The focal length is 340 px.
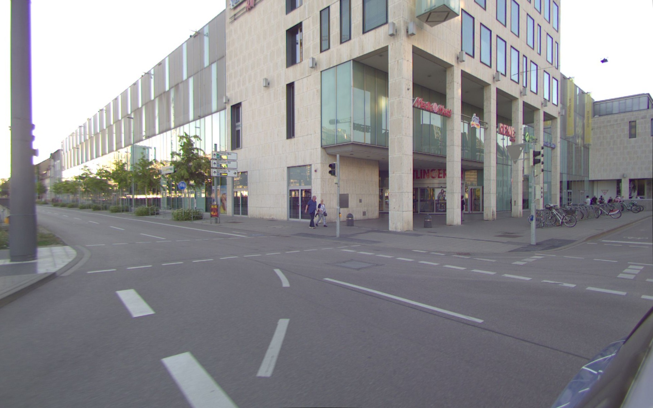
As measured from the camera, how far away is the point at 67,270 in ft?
22.6

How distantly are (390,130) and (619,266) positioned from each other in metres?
11.0

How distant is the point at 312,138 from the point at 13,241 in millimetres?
15726

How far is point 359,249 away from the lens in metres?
10.5

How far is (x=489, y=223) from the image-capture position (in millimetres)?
19918

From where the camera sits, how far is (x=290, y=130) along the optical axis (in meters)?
23.3

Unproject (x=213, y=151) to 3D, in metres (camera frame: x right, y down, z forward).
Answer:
(-7.19, -3.08, 22.36)

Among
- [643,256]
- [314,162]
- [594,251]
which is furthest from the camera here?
[314,162]

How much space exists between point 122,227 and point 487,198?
2313 cm

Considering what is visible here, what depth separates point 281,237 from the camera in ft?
48.1

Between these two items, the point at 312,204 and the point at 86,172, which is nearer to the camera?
the point at 312,204

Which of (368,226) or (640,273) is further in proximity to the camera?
(368,226)

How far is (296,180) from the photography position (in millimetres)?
22631

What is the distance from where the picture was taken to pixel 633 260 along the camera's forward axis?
28.2 feet

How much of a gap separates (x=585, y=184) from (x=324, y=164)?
194ft

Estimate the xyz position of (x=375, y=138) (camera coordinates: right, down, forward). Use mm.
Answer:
(3227, -3576, 20211)

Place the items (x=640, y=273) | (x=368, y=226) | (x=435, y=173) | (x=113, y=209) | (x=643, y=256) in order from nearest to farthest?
1. (x=640, y=273)
2. (x=643, y=256)
3. (x=368, y=226)
4. (x=435, y=173)
5. (x=113, y=209)

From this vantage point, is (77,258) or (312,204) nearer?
(77,258)

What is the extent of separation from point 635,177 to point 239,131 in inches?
2446

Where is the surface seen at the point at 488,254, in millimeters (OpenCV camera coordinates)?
(4832, 1532, 9832)

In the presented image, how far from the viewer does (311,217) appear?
18.3 metres

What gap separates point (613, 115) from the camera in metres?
53.1

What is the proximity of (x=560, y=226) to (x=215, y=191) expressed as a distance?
26.0 meters
